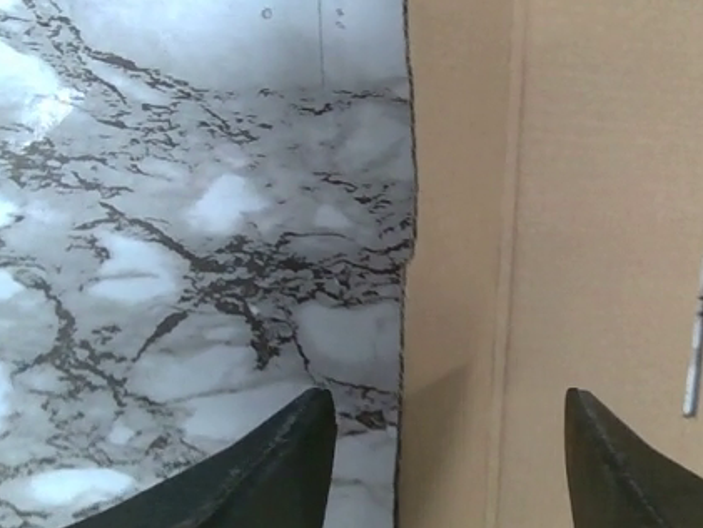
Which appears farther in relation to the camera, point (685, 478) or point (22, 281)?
point (22, 281)

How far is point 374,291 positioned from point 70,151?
71 millimetres

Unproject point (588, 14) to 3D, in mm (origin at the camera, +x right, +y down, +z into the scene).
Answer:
(59, -62, 176)

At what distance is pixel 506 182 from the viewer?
0.179 m

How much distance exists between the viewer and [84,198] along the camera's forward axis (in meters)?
0.163

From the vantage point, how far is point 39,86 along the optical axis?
0.158 m

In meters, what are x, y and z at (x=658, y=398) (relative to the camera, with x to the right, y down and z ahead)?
(0.090, 0.039, 0.199)

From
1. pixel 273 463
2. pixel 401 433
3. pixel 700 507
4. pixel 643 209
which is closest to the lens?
pixel 700 507

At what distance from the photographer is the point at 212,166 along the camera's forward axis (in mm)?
167

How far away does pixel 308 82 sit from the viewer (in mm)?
168

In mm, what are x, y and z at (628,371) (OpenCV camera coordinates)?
(79, 31, 195)

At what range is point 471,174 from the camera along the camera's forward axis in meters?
0.169

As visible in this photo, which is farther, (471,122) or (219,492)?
(471,122)

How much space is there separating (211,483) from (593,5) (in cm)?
14.5

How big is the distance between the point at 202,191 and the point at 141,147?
15 millimetres

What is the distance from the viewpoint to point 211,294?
0.562 ft

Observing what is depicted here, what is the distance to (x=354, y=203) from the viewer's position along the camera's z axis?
17.4 centimetres

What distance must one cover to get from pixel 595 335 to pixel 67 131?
0.443 ft

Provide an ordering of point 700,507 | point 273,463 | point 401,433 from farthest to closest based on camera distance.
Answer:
point 401,433, point 273,463, point 700,507

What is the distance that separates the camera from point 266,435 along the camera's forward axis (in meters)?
0.118

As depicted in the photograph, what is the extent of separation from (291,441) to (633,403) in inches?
4.88

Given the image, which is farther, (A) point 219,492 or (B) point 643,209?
(B) point 643,209

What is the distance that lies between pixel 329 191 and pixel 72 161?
53mm
